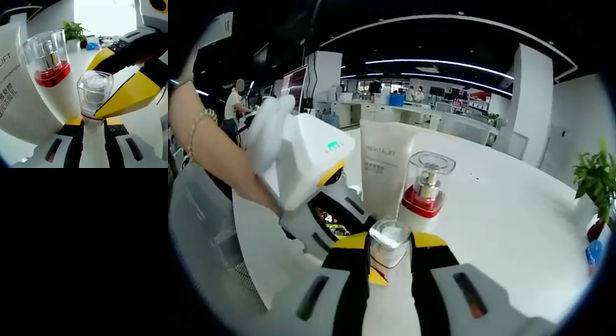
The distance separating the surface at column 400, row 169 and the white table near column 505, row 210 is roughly 357 mm.
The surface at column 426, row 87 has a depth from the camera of 4875 mm.
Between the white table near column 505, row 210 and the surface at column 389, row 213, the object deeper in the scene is the white table near column 505, row 210.
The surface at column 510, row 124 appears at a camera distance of 1842 mm.
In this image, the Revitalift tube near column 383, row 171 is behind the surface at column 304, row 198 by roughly 57 mm.
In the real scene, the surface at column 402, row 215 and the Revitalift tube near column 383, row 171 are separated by 49 mm, point to point.
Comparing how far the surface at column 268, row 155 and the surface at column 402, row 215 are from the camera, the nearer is the surface at column 268, row 155.
